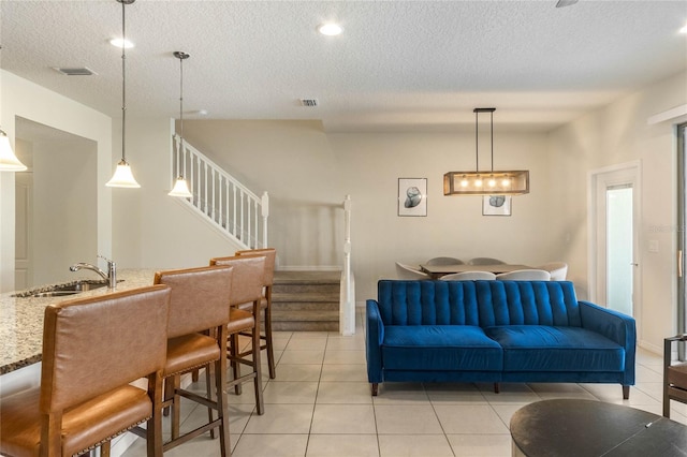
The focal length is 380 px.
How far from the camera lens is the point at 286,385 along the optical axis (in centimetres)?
354

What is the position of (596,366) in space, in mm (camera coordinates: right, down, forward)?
(2100, 1146, 3180)

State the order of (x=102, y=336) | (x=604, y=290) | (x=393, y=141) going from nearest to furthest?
(x=102, y=336)
(x=604, y=290)
(x=393, y=141)

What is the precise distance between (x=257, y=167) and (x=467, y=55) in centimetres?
440

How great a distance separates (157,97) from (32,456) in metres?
4.43

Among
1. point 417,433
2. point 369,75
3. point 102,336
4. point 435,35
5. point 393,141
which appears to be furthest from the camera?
point 393,141

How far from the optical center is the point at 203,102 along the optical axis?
5023 mm

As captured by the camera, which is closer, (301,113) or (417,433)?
(417,433)

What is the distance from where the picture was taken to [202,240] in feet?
19.1

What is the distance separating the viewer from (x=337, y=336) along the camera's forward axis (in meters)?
5.11

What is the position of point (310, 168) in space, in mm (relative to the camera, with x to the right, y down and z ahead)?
(-595, -1083, 6961)

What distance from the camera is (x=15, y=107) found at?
4109mm

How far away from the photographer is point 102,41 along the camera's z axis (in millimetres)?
3293

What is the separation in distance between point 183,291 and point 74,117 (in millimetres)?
4339

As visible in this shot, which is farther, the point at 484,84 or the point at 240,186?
the point at 240,186

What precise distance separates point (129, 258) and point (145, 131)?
1.95 meters

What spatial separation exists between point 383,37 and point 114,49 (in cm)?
243

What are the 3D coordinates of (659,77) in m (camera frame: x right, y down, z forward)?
(3.44, -1.64, 4.16)

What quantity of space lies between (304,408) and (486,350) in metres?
1.58

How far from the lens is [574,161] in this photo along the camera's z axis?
5988 mm

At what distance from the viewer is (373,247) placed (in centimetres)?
689

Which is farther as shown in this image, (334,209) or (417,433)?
(334,209)

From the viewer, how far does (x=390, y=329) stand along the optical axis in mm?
3580
